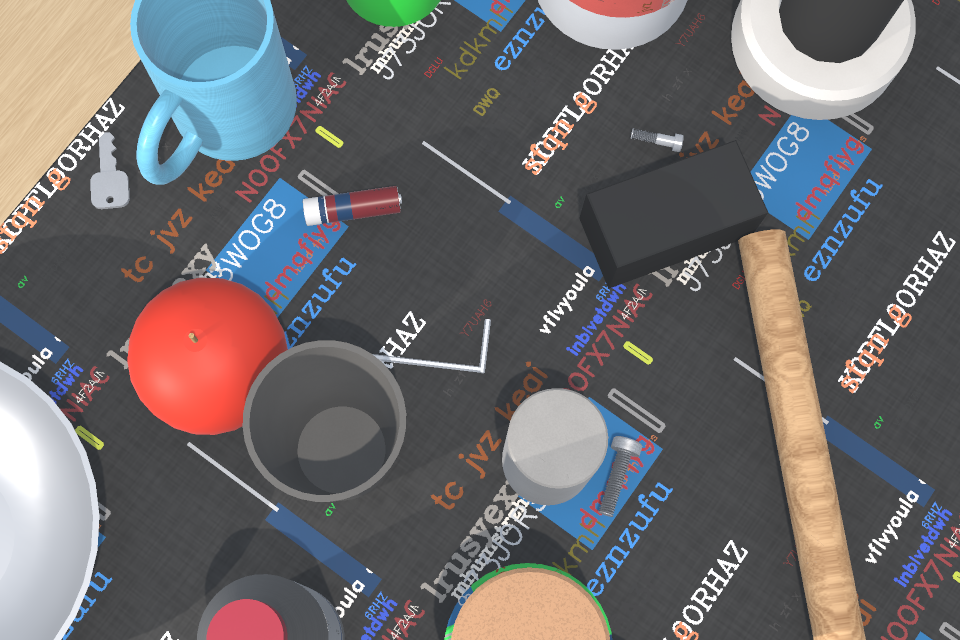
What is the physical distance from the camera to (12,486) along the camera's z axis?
70.4cm

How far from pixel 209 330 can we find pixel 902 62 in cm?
38.3

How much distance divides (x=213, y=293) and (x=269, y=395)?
6.2 centimetres

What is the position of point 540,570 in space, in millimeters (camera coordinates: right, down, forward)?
(26, 108, 604)

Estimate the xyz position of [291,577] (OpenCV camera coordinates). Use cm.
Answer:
(-9.4, 12.8, 70.0)

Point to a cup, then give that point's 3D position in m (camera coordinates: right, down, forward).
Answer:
(324, 421), at (-0.079, 0.052, 0.715)

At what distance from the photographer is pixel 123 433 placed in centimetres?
71.5

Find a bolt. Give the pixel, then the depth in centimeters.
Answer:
(618, 471), 70.5 centimeters

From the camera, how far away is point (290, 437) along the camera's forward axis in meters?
0.695

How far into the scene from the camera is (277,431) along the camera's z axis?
66.9 cm

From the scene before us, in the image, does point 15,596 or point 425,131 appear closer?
point 15,596

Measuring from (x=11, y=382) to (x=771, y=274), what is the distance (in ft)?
1.248

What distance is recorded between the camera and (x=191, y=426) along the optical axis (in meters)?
0.670

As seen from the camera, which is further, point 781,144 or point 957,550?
point 781,144

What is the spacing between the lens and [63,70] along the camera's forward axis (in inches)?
64.96

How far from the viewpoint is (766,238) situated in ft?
2.357

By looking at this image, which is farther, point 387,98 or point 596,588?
point 387,98

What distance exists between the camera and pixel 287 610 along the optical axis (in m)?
0.573

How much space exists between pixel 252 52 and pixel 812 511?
1.245 ft
